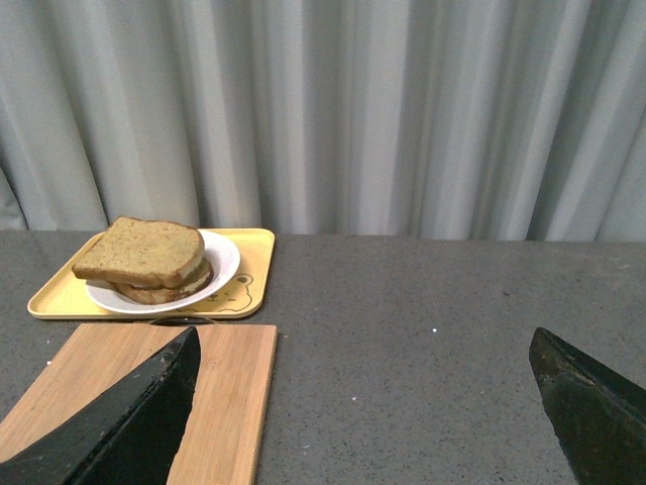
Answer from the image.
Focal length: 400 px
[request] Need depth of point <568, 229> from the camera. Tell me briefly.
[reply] That's 689 mm.
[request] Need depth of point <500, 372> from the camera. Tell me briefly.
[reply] That's 443 mm.
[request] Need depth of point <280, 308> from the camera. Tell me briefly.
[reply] That's 540 mm.
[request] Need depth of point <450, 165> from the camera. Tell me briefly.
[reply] That's 659 mm.
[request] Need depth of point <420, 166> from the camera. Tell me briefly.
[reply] That's 687 mm.
